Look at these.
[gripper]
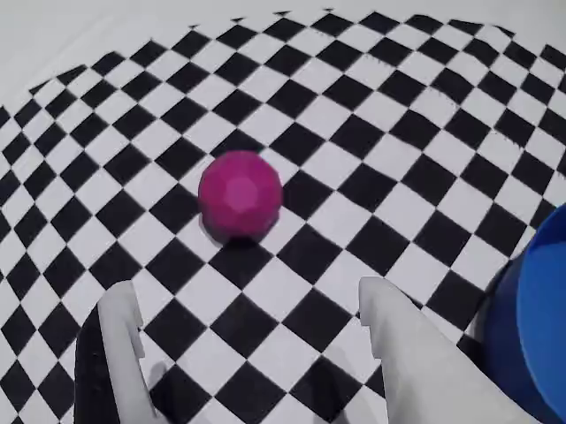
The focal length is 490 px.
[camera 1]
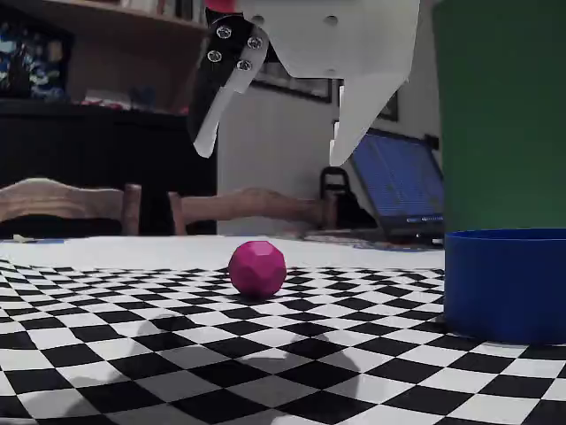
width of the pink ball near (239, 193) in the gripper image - 0.03 m
